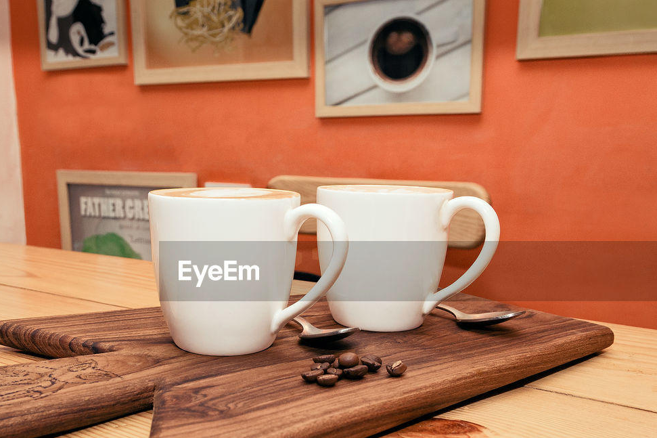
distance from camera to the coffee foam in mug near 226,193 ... 19.6 inches
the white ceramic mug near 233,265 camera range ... 18.3 inches
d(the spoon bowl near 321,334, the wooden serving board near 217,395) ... 4.0 inches
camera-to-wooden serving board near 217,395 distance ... 16.7 inches
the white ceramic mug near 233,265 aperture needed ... 3.9 inches
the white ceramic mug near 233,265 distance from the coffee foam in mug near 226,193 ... 2.2 inches
